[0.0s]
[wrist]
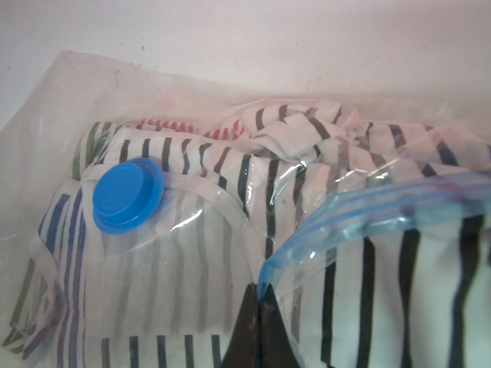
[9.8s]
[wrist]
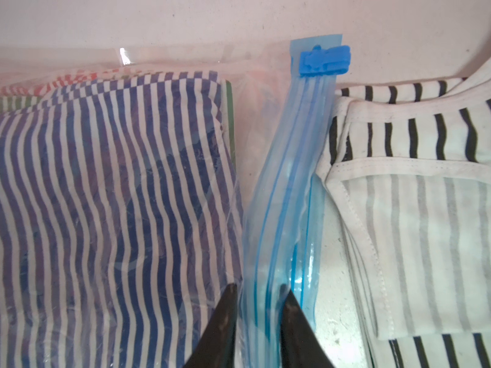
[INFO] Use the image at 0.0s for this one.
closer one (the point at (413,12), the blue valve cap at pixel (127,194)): The blue valve cap at pixel (127,194).
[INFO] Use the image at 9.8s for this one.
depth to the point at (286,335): 6.7 cm.
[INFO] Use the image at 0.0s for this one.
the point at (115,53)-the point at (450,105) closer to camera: The point at (450,105).
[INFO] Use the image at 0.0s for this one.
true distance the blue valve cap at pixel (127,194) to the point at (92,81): 19.8 cm.
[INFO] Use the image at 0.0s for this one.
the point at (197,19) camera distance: 27.0 cm.
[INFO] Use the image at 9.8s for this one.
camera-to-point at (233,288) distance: 9.2 cm.
